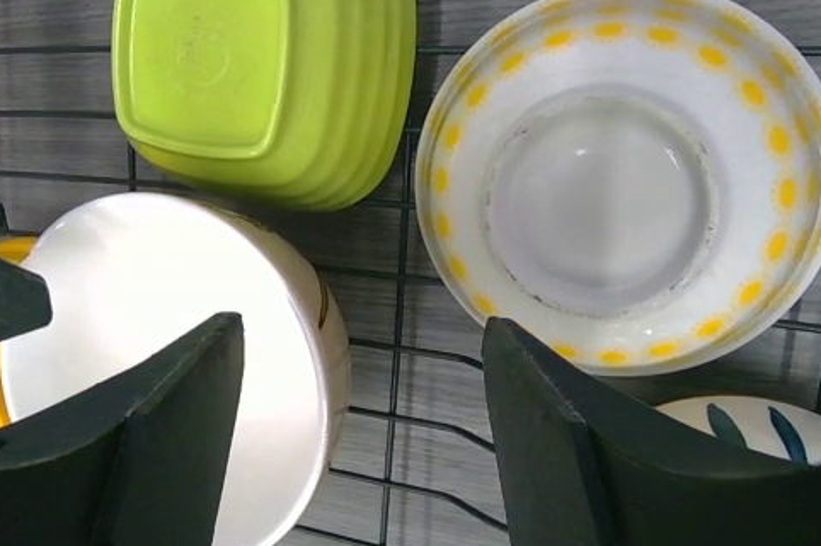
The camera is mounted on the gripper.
For alignment with the blue-striped white bowl near 772,427, would you move the gripper left or right?
[1] left
[2] right
2
How much more must the gripper move forward for its fingers to be level with the yellow-dotted cream bowl near 629,194?
[1] 27 mm
[2] 44 mm
1
Could you estimate how far the blue-striped white bowl near 772,427 is from the camera?
[1] 175 mm
[2] 368 mm
1
